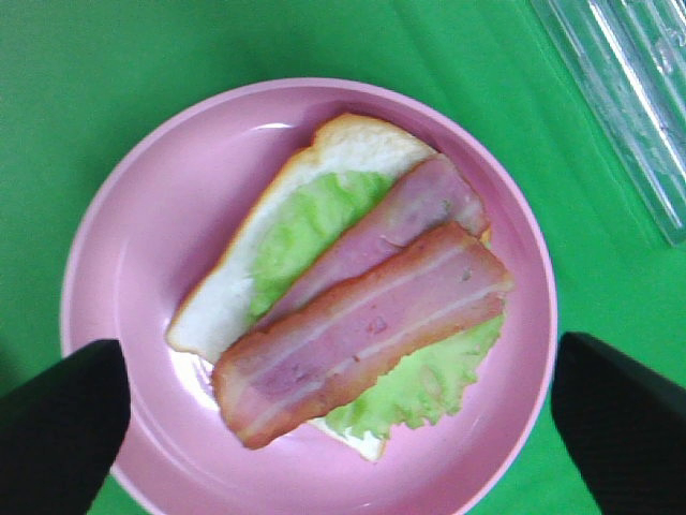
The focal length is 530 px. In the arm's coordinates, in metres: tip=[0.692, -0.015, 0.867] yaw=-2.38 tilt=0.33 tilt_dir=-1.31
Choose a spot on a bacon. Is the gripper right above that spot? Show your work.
Bacon: pixel (301, 367)
Spot straight below the gripper: (296, 293)
Gap right in the picture ≈ 0.001 m
Gap up in the picture ≈ -0.030 m
Picture right, in the arm's axes = (cos(yaw), sin(yaw)) = (cos(-2.38), sin(-2.38)) = (-0.724, -0.690)
Picture up, in the arm's axes = (-sin(yaw), cos(yaw)) = (0.690, -0.724)
Move = gap right · picture right + gap up · picture up = 0.001 · (-0.724, -0.690) + (-0.030) · (0.690, -0.724) = (-0.021, 0.021) m
Goal = tip + move = (0.692, -0.015) + (-0.021, 0.021) = (0.671, 0.006) m
Distance to move = √((-0.021)² + 0.021²) = 0.030 m
Lined up (within 0.02 m)? 0.030 ≥ 0.02, so no
